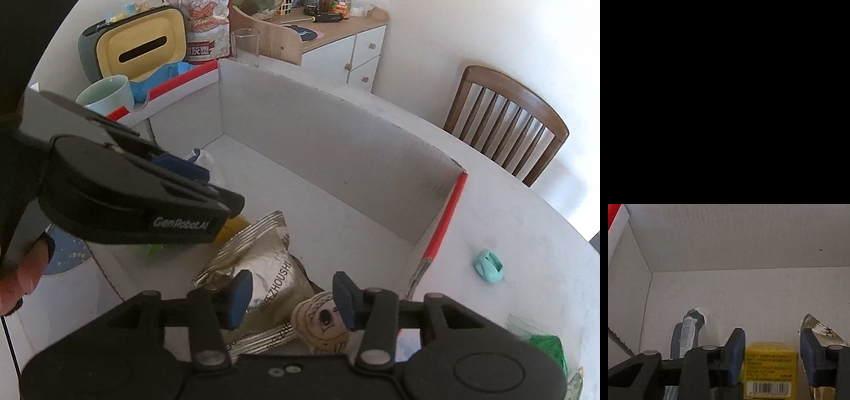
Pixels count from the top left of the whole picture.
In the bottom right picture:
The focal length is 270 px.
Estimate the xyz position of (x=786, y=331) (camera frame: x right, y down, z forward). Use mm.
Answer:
(52, 27, 245)

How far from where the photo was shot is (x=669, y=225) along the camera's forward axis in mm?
237

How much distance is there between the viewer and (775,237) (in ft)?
0.801

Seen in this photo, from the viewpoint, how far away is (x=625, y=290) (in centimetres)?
22.5

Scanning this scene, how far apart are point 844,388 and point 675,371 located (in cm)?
5.8

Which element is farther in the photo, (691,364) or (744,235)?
(744,235)

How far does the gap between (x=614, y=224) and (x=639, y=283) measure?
0.237ft

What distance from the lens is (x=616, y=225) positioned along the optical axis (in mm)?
202

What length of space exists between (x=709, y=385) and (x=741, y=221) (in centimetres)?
17.9

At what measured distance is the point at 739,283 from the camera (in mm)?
276

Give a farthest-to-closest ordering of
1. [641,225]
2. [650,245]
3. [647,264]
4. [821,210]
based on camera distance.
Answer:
[647,264]
[650,245]
[641,225]
[821,210]

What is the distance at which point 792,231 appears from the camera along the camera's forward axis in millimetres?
237

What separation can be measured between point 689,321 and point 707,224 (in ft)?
0.321

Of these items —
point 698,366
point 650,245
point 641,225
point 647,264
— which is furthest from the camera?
point 647,264

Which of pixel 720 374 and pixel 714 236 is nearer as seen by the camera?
pixel 720 374

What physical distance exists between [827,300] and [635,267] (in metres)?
0.190

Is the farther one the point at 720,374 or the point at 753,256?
the point at 753,256

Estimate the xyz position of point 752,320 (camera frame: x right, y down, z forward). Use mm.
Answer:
(22, 17, 255)

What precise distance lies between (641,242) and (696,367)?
0.195 metres

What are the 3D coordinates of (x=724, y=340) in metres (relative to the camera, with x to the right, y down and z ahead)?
(-0.005, 0.035, 0.248)

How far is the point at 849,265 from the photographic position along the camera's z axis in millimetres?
269

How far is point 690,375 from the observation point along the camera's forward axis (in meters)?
0.087

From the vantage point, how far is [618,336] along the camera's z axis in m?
0.209
